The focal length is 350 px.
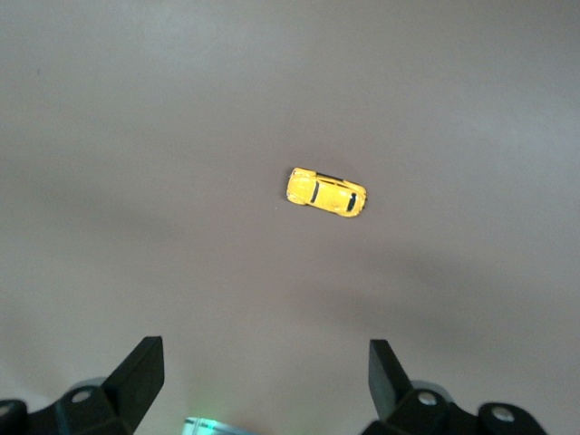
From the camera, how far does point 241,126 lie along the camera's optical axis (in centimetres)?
47.4

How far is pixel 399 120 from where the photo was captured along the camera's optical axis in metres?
0.457

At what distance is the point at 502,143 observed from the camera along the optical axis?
1.492 ft

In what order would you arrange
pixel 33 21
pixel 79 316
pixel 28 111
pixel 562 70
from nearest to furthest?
pixel 562 70 → pixel 33 21 → pixel 28 111 → pixel 79 316

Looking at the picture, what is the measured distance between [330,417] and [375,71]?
0.536 metres

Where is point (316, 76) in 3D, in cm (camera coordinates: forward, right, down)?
(45.1, 3.2, -18.4)

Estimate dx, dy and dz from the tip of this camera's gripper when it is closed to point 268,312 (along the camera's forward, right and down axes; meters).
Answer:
(0.375, -0.025, 0.084)

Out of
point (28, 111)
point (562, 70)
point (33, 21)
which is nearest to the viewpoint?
point (562, 70)

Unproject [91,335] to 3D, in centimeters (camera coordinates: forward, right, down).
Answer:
(57.2, -33.0, 19.3)

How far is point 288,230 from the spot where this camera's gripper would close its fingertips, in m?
0.344

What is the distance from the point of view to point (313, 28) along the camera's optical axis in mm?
437

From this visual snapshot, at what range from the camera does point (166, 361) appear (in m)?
0.574

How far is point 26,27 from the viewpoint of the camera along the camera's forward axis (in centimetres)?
46.2

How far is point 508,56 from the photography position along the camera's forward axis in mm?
430

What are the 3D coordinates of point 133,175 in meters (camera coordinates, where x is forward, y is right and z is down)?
(0.501, -0.227, -0.062)

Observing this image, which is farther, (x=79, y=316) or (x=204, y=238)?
(x=79, y=316)

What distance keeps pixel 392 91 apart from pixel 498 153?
0.534 feet

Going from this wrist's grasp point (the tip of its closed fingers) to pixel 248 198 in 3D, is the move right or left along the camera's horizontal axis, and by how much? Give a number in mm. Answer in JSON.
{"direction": "left", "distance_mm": 51}

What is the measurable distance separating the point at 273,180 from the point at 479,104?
286 millimetres

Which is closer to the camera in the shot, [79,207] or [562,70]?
[562,70]

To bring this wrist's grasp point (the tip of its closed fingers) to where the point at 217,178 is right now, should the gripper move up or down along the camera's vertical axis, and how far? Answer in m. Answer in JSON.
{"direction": "up", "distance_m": 0.117}

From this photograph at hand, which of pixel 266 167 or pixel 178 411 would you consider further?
pixel 178 411

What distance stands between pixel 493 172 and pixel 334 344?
337 millimetres

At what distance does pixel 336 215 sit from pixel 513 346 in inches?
13.23

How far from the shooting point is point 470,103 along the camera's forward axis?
17.55 inches

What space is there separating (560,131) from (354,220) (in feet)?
0.937

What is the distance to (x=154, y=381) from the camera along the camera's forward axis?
14.3 centimetres
